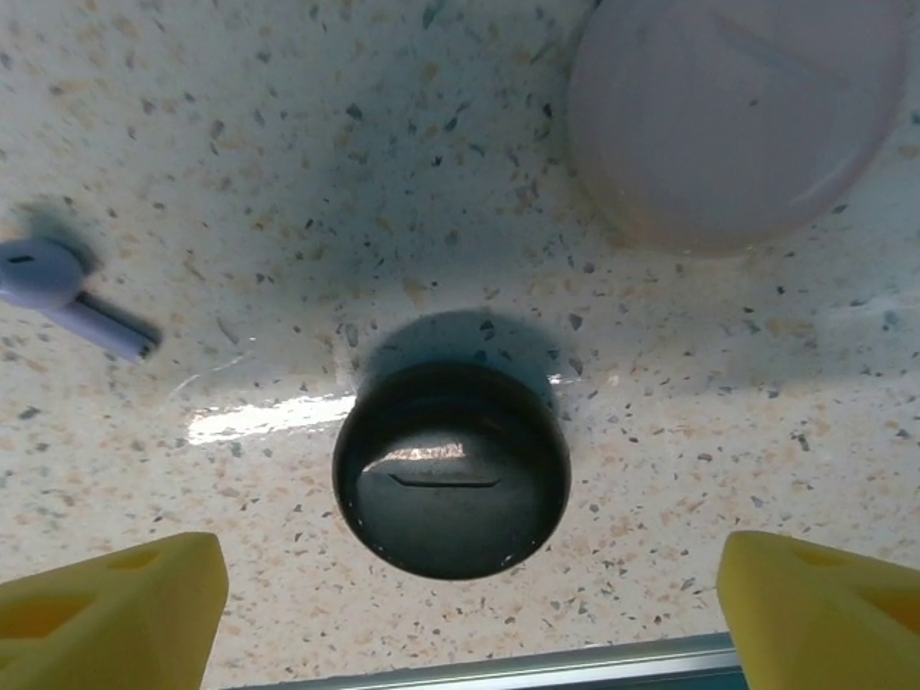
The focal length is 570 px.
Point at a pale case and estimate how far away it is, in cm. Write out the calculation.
Position in the image: (733, 115)
Edge pixels: (567, 128), (890, 128)
Span in the image = 890 - 567 = 323 px
Actual span ≈ 4.9 cm
Depth = focal length · actual span / span in the image = 570 · 4.9 / 323 = 8.6 cm
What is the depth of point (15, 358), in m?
0.123
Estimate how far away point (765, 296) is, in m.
0.112
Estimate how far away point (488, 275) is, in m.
0.112
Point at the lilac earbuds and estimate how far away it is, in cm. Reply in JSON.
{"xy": [65, 288], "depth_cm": 10.7}
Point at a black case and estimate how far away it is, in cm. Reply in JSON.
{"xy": [452, 470], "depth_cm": 10.9}
